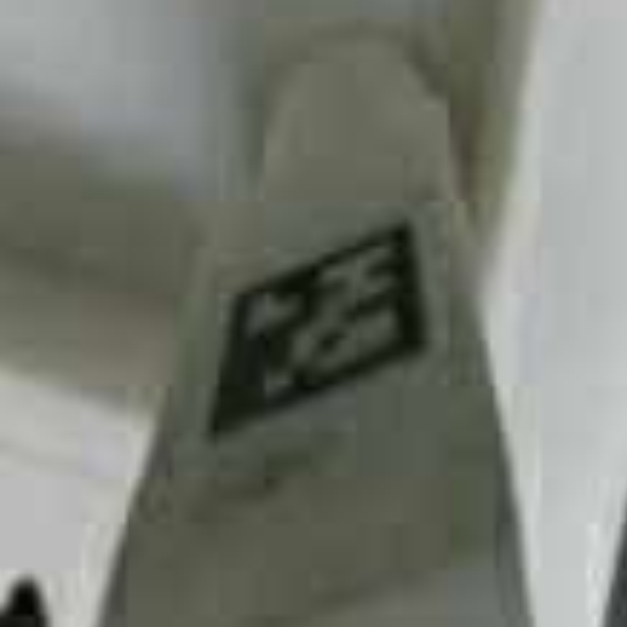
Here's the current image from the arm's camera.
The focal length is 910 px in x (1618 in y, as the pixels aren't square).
Compute the depth of point (595, 14) in camera coordinates. Answer in cm. Leave out the unit. 12.4
How far does point (445, 365) lie from the point of view of this shot? Answer in cm. Leave out the unit. 7.6
How far back from the lens is point (2, 25)? Answer in cm. Leave out the unit. 15.0
How far into the scene is point (618, 583), counting from the camera? Answer in cm. Leave out the unit. 17.5
What's the depth of point (549, 336) in this frame? Answer in cm. Leave out the unit. 13.4
Checking: how far is point (595, 14) from point (2, 25)? Answer in cm. Leave out the unit. 9.4
How far from the camera would you say point (192, 509) is? Answer in cm. Leave out the unit. 7.5
